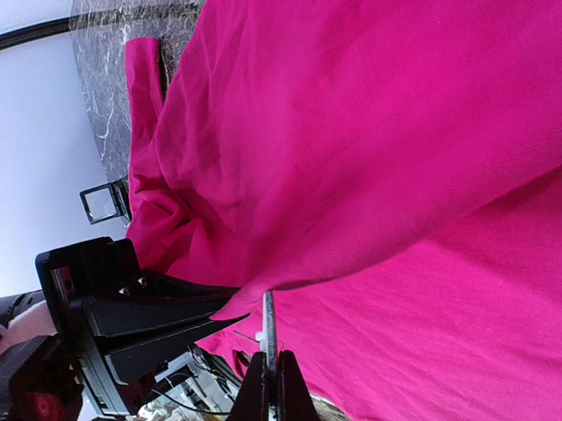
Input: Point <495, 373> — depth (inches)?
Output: 4 in
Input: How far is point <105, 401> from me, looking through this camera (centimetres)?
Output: 12 cm
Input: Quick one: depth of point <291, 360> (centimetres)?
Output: 8 cm
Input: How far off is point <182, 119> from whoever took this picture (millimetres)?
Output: 200 mm
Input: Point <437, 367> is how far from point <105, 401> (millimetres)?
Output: 176 mm
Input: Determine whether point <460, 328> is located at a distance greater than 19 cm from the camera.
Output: No
